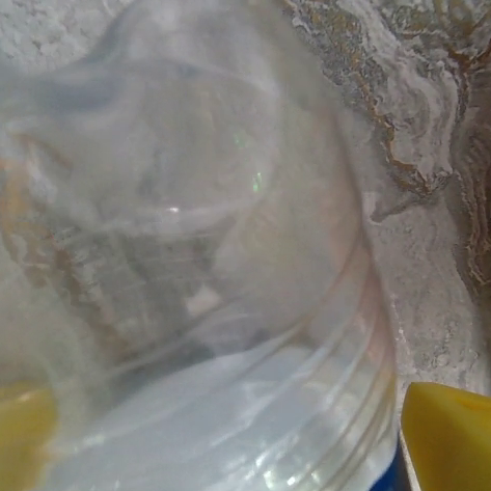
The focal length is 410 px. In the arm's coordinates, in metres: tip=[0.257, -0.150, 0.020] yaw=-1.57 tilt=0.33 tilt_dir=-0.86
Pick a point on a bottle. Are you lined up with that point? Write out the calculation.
Bottle: at (132, 299)
Spot straight below the gripper: (215, 385)
Gap right in the picture ≈ -0.019 m
Gap up in the picture ≈ 0.023 m
Picture right, in the arm's axes = (cos(yaw), sin(yaw)) = (cos(-1.57), sin(-1.57)) = (0.001, -1.000)
Picture up, in the arm's axes = (-sin(yaw), cos(yaw)) = (1.000, 0.001)
Move = gap right × picture right + gap up × picture up = -0.019 × (0.001, -1.000) + 0.023 × (1.000, 0.001) = (0.023, 0.019) m
Target = tip + move = (0.257, -0.150) + (0.023, 0.019) = (0.280, -0.131) m
Distance to move = √(0.023² + 0.019²) = 0.030 m
Lined up (within 0.02 m)? 0.030 ≥ 0.02, so no
